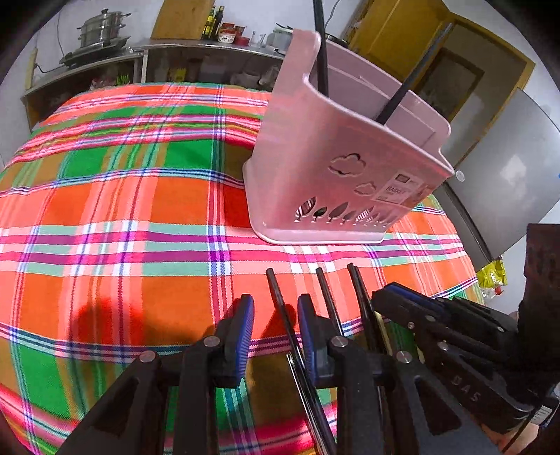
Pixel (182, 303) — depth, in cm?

11.6 cm

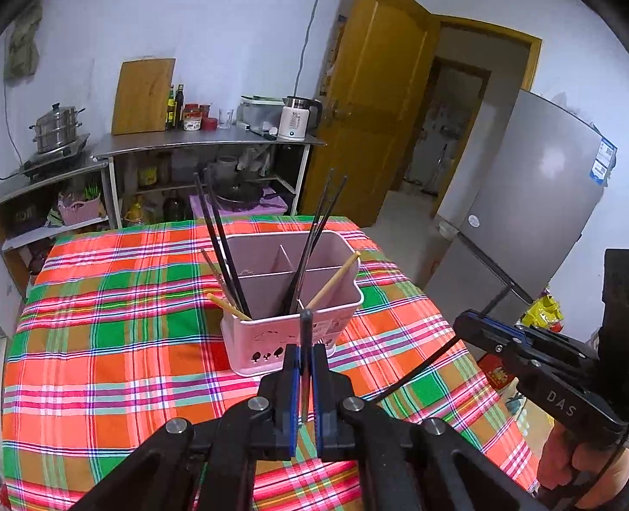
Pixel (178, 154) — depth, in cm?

129.7 cm

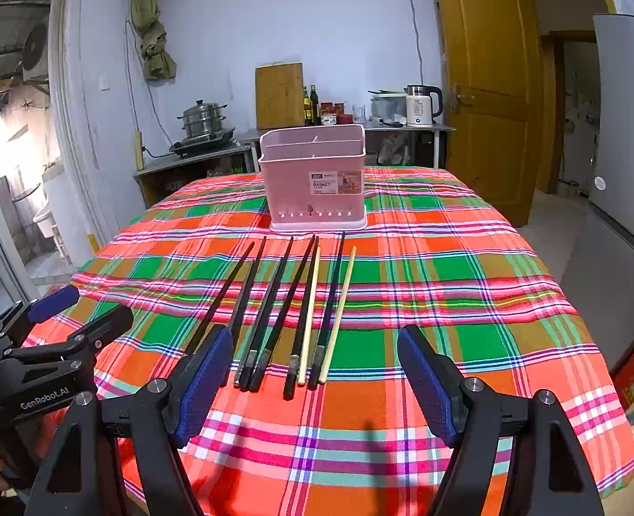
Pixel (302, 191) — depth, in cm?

38.2 cm

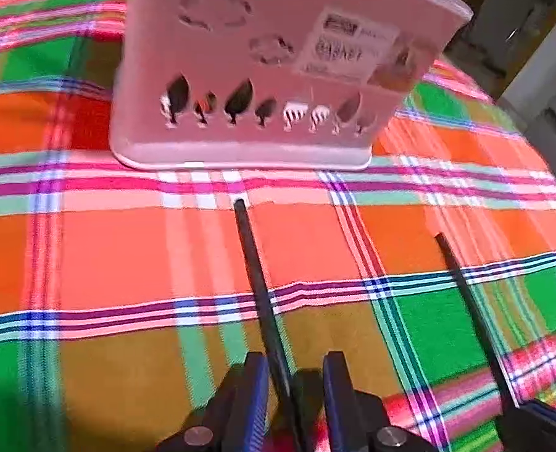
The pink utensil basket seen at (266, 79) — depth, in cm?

15.5 cm

